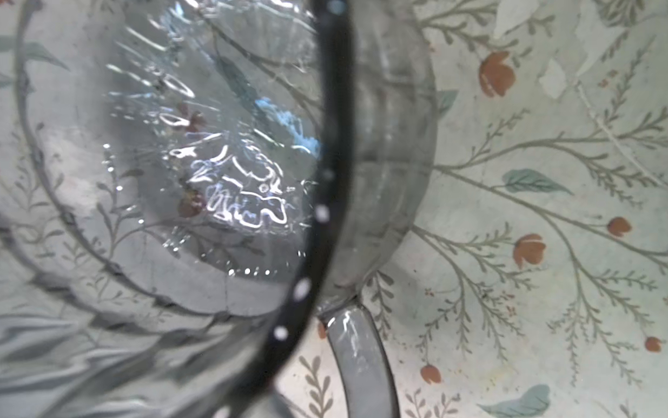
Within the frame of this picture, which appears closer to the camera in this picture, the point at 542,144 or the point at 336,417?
the point at 542,144

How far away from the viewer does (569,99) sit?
110mm

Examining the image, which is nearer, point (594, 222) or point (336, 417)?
point (594, 222)

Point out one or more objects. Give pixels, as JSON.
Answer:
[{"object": "clear glass jug", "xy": [158, 141]}]

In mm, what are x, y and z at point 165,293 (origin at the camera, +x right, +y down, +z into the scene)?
(-59, 29, 141)

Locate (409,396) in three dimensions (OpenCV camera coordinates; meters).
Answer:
(0.030, 0.069, 0.136)

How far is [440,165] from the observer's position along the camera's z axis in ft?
0.39

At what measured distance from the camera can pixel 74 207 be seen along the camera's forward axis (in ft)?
0.46

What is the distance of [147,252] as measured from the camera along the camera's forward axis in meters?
0.14

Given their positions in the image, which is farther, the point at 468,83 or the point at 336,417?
the point at 336,417

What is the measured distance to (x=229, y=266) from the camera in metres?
0.14

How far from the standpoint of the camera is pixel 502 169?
0.12 meters

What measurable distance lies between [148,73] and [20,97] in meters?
0.04

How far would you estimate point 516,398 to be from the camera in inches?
5.11

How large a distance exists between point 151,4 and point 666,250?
0.19 meters

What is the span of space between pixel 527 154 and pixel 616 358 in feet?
0.27

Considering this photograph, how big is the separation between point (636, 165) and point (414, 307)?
0.293 feet

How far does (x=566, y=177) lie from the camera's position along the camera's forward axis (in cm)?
11.4
